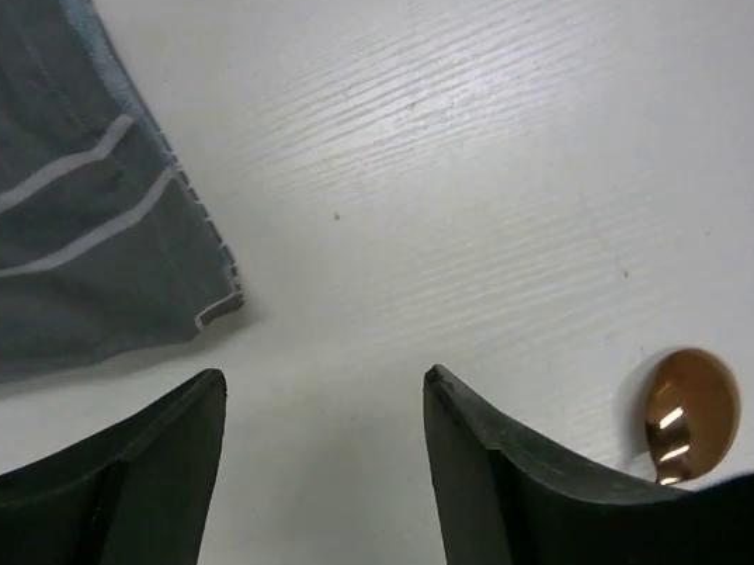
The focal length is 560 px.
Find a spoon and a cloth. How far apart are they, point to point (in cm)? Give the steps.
Spoon: pixel (694, 392), depth ≈ 23.1 cm
Cloth: pixel (56, 245), depth ≈ 24.6 cm
Difference across the image ≈ 28.2 cm
Depth difference = 24.6 - 23.1 = 1.5 cm
Total distance = √(difference across the image² + depth difference²) = √(28.2² + 1.5²) = 28.2 cm
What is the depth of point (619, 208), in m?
0.234
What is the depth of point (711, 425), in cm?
23.0
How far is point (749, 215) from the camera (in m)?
0.230
